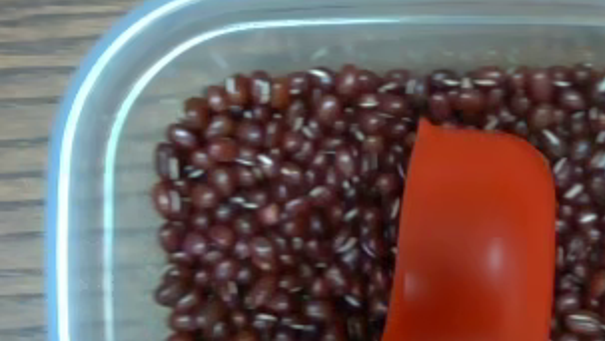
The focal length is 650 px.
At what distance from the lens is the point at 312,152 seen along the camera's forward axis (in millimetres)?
160

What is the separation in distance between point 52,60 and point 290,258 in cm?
9.7

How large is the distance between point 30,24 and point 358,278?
123mm

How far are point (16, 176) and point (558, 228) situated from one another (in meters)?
0.15

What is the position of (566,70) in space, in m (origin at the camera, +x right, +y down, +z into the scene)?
(0.066, -0.025, 0.156)

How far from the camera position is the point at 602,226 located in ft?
0.51

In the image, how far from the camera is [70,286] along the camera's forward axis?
0.12 m

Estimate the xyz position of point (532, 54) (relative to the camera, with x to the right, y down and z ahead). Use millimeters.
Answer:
(59, -30, 162)

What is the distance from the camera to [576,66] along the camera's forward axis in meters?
0.16

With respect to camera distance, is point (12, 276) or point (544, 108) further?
point (12, 276)

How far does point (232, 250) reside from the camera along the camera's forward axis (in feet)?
0.52

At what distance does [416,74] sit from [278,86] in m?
0.04

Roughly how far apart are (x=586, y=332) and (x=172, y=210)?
0.345ft

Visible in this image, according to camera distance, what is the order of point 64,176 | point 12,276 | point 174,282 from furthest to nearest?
1. point 12,276
2. point 174,282
3. point 64,176

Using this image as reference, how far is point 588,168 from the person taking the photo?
0.510 ft

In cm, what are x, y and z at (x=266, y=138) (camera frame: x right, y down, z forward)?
(-0.8, -0.7, 15.8)

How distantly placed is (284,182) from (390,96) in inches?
1.32

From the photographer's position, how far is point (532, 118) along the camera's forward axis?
15.6cm

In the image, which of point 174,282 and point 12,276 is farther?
point 12,276

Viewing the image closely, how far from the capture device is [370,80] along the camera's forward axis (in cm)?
16.0

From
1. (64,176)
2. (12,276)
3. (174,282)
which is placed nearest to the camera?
(64,176)

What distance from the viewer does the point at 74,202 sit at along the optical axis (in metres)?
0.12
